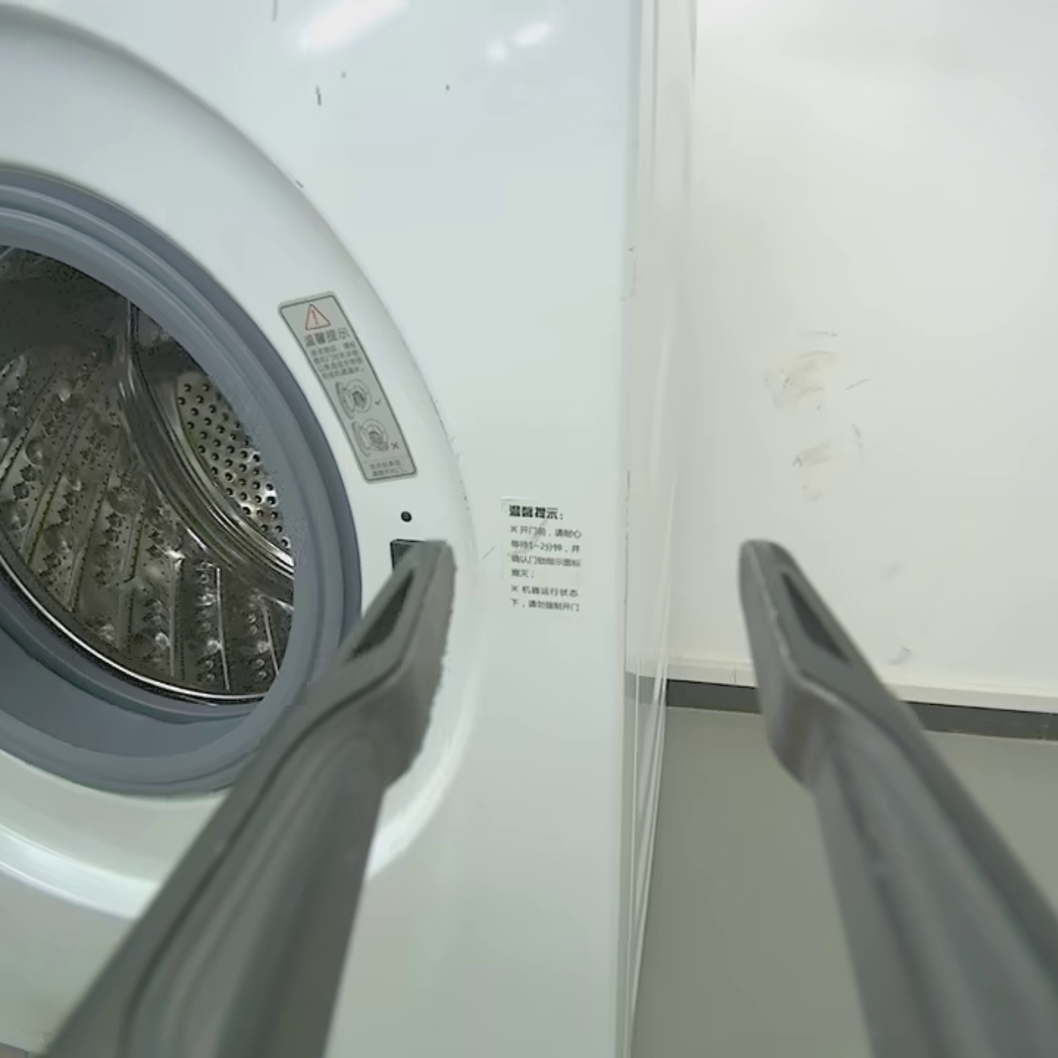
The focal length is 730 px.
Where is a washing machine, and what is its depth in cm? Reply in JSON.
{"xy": [160, 296], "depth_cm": 30.4}
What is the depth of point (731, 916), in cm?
71.0
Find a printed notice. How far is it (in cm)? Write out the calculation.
Location: (540, 534)
Opposite edges: (545, 504), (545, 612)
Span in the image = 612 - 504 = 108 px
Actual span ≈ 4.7 cm
Distance from the camera = focal length * actual span / span in the image = 730 * 4.7 / 108 = 31.8 cm
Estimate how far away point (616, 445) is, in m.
0.280
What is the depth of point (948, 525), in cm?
87.0
